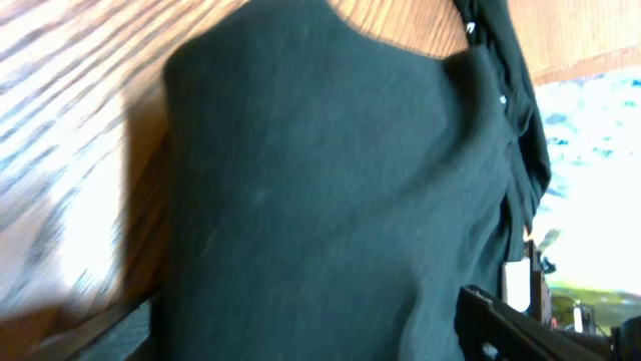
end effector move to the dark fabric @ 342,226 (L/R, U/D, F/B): Right: 0.7 cm, up: 1.6 cm, forward: 1.2 cm
